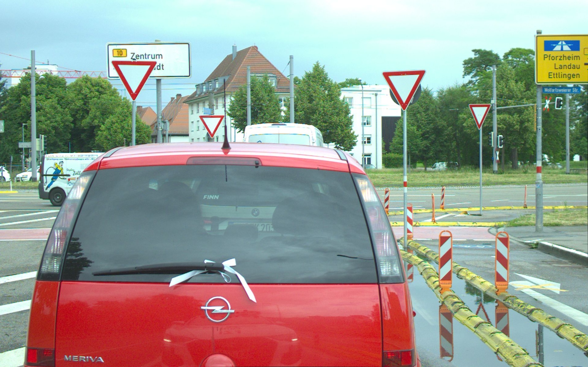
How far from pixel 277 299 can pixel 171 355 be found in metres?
0.45

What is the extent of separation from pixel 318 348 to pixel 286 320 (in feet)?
0.52

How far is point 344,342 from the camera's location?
13.0 feet

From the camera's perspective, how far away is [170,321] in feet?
12.9

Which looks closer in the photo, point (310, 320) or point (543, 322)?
point (310, 320)

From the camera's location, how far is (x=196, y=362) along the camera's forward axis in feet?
12.9

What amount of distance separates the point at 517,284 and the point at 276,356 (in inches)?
404

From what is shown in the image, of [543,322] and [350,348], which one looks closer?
[350,348]

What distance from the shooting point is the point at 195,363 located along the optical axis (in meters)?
3.90

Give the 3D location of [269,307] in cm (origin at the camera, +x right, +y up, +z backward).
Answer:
(-9, -47, -393)

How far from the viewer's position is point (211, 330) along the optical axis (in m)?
3.88

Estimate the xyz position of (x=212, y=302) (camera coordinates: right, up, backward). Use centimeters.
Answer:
(-29, -45, -391)

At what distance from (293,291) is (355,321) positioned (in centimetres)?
27

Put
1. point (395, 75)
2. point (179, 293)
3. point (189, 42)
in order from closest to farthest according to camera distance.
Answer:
1. point (179, 293)
2. point (395, 75)
3. point (189, 42)

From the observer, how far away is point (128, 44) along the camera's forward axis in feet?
75.7

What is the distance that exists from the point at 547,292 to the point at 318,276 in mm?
9506

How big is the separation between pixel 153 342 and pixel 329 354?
0.66 meters

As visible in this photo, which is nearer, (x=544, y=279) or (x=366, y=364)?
(x=366, y=364)

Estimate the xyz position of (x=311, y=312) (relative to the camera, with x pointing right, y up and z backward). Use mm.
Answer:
(72, -494, -3933)

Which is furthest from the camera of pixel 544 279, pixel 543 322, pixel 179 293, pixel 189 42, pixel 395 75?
pixel 189 42

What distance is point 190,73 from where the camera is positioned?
2328cm

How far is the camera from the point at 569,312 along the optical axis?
37.2ft

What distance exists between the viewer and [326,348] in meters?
3.94
